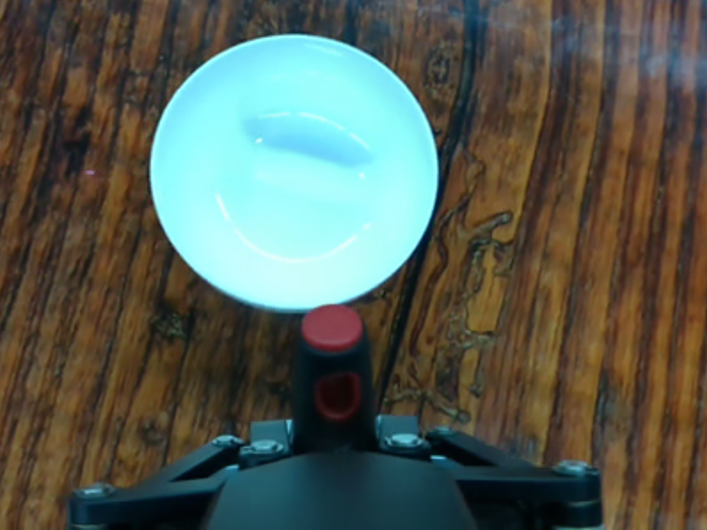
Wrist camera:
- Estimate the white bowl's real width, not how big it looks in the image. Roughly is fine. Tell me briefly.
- roughly 155 mm
